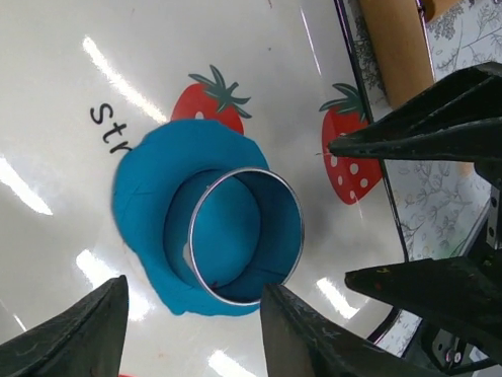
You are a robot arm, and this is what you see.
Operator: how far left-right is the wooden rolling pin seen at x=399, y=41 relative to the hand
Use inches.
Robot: right by 5.2 in
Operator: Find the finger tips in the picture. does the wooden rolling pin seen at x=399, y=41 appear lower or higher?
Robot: higher
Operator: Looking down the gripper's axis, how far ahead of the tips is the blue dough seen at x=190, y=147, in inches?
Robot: 4.0 in
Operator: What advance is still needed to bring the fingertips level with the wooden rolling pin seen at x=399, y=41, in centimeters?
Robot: 19.9 cm
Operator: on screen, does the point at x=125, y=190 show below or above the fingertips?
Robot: above
